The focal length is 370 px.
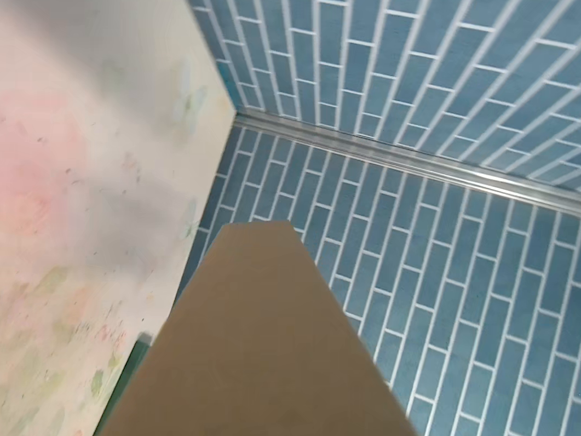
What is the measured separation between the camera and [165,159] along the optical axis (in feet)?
1.825

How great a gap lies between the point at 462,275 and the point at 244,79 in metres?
0.566

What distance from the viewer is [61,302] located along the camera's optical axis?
39.9 cm

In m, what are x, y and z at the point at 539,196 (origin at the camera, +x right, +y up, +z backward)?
(0.470, 0.034, -0.777)

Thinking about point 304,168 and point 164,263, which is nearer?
point 164,263

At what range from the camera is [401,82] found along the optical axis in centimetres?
59.6

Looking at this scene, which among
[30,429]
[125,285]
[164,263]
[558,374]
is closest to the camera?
[30,429]

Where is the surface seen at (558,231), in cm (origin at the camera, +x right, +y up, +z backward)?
(50.4, -2.8, -77.7)

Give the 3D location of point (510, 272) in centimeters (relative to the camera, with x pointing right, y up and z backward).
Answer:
(41.9, -10.2, -77.2)

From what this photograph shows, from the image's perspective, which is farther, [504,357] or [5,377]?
[504,357]

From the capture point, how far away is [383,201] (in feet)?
2.677

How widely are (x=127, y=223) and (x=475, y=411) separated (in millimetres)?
707

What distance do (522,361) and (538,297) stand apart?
11.7 cm

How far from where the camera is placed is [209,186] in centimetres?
76.3

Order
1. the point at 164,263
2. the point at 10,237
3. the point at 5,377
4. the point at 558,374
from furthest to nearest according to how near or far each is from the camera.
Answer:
the point at 558,374
the point at 164,263
the point at 5,377
the point at 10,237

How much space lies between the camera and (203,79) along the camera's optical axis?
2.001 ft

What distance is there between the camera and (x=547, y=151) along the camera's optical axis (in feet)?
2.156

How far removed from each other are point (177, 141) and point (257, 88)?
244 mm

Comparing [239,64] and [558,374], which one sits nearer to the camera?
[239,64]

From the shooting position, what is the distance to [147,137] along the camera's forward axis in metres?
0.493

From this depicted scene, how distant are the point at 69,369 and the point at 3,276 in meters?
0.190

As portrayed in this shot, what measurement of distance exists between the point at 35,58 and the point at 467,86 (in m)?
0.530

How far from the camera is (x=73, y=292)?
0.417 meters
